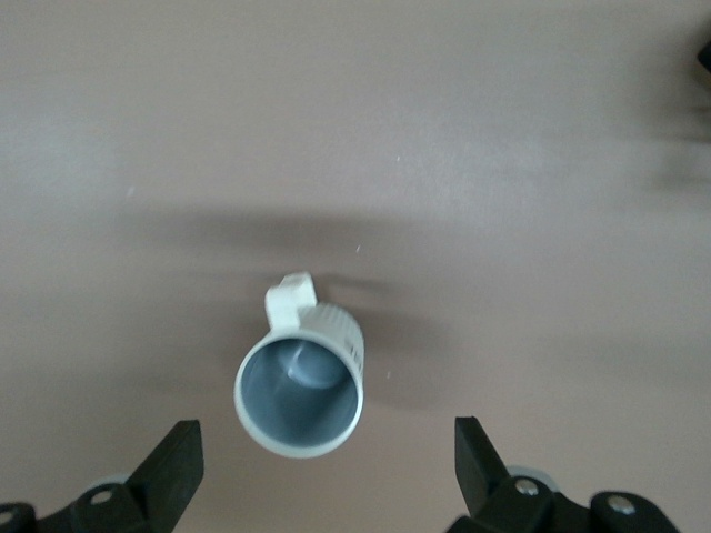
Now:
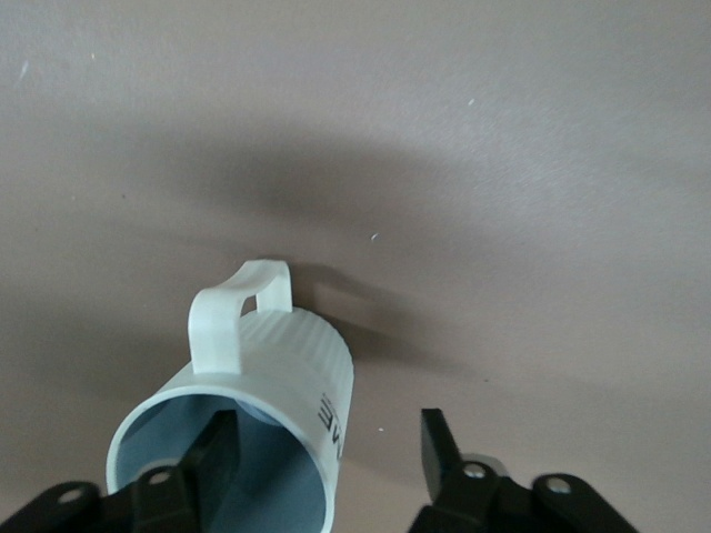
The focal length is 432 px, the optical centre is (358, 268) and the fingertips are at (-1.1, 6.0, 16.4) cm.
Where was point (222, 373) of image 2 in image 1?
[290, 327]
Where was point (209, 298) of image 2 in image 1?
[275, 290]
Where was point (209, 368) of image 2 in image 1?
[283, 325]
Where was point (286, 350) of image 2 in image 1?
[319, 318]
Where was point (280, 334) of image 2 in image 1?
[314, 314]
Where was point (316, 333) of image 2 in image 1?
[334, 313]
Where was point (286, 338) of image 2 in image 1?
[317, 314]
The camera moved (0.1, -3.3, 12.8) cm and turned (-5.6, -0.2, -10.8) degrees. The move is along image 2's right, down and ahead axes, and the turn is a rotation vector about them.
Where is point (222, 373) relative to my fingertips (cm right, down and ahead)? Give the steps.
Match in image 1: (290, 327)
Lens distortion: small
Without the rotation = (290, 327) rotated by (5.6, 0.2, 10.8) degrees = (286, 271)
Disparity in y = 271 - 373 = -102 px
Pixels from centre = 271 - 268 = 3 px
Depth = (focal length * move down - pixels from centre * move ahead) / disparity = (432 * (-3.3) - 3 * 12.8) / (-102) = (-1425.6 - 38.4) / (-102) = -1464 / (-102) = 14.4 cm
Right of the camera = (x - centre x) * depth / focal length = (222 - 358) * 14.4 / 432 = -4.5 cm
Down from the camera = (y - centre y) * depth / focal length = (373 - 268) * 14.4 / 432 = 3.5 cm
Offset = (right, down, depth) - fingertips = (-4.5, 3.5, 14.4) - (-1.1, 6.0, 16.4) = (-3.4, -2.5, -2.0) cm
Would closing now pinch that exact spot? no
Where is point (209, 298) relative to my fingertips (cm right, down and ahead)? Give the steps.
Match in image 1: (275, 290)
Lens distortion: small
Without the rotation = (275, 290) rotated by (5.6, 0.2, 10.8) degrees = (278, 232)
Disparity in x = 278 - 209 = 69 px
Pixels from centre = 278 - 358 = -80 px
Depth = (focal length * move right - pixels from centre * move ahead) / disparity = (432 * 0.1 - (-80) * 12.8) / 69 = (43.2 - (-1024)) / 69 = 1067.2 / 69 = 15.5 cm
Right of the camera = (x - centre x) * depth / focal length = (209 - 358) * 15.5 / 432 = -5.3 cm
Down from the camera = (y - centre y) * depth / focal length = (298 - 268) * 15.5 / 432 = 1.1 cm
Offset = (right, down, depth) - fingertips = (-5.3, 1.1, 15.5) - (-1.1, 6.0, 16.4) = (-4.2, -4.9, -0.9) cm
Would closing now pinch that exact spot? no
